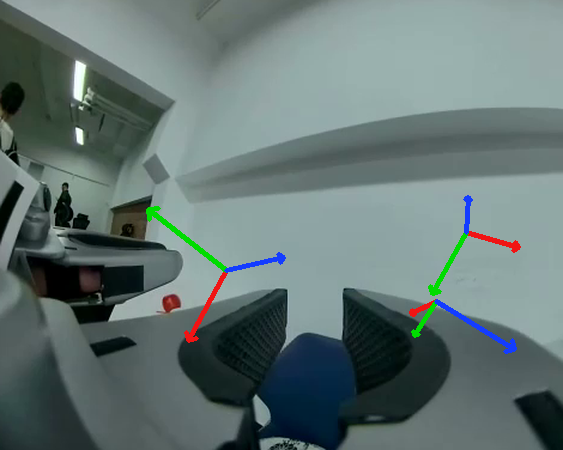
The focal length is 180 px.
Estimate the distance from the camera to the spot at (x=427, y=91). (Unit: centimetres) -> 33.4
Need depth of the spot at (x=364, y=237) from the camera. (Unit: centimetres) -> 60.8
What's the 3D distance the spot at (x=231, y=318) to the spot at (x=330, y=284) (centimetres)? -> 65.2
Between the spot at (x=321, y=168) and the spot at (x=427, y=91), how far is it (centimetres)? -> 50.2
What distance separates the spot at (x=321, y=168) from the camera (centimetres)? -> 74.1
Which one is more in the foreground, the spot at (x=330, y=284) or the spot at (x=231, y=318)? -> spot at (x=231, y=318)
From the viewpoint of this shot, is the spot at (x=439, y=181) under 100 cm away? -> Yep.
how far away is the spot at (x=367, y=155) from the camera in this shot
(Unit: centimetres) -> 61.7
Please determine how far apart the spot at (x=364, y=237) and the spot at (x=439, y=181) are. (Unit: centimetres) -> 34.0
